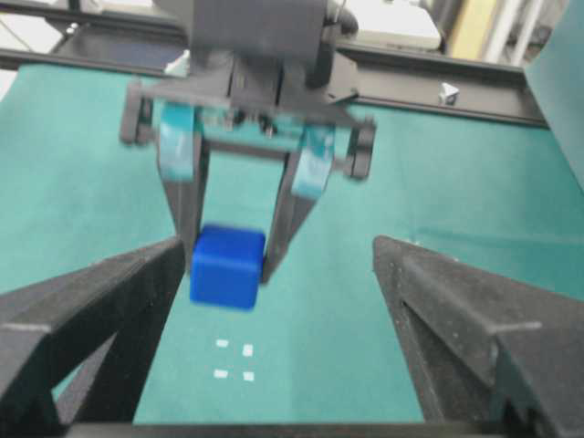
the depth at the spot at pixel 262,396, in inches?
That's 16.8 in.
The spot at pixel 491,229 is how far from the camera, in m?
Roughly 0.603 m from the viewpoint.
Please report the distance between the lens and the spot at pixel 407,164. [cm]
Estimated at 66.0 cm.
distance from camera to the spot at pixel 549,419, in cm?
Approximately 7.7 cm.
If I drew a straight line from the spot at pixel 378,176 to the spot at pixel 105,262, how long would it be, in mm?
That's roughly 534 mm.
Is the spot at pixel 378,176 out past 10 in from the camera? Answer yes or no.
yes
